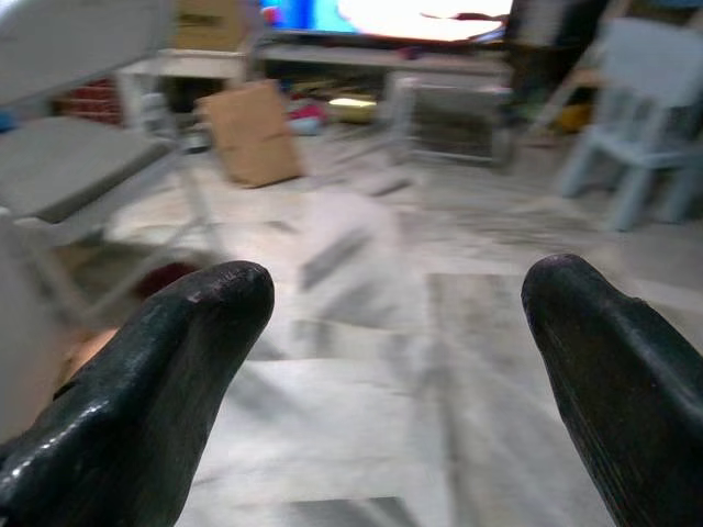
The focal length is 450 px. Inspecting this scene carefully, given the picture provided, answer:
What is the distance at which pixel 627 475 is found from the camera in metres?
0.068

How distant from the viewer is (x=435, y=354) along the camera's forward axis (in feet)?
3.637

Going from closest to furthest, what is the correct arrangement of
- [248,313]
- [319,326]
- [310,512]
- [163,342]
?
[163,342], [248,313], [310,512], [319,326]

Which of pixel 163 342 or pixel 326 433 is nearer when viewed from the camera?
pixel 163 342

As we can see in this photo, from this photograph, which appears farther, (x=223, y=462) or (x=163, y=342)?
(x=223, y=462)

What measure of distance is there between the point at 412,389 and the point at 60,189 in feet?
2.785

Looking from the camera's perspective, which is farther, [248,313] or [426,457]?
[426,457]

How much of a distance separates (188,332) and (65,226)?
0.905 metres

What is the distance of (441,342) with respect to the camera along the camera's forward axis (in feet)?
3.739

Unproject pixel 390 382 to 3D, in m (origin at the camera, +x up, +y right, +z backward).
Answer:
(-0.287, 0.089, -1.031)

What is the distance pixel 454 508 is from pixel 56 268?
88.0cm

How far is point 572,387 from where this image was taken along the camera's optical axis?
83 millimetres

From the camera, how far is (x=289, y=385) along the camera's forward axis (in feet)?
3.310

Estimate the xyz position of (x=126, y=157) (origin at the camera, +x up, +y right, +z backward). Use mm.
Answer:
(223, -495, -969)

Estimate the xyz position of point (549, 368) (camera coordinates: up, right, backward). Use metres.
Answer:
(-0.023, 0.042, -0.094)

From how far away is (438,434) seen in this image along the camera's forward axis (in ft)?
3.079

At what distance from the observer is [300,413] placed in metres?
0.959

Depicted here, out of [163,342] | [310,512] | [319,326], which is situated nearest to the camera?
[163,342]

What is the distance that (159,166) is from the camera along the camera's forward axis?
97.9 cm

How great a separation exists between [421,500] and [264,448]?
0.325m

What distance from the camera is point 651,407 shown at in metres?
0.062

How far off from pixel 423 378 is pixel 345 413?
207 millimetres
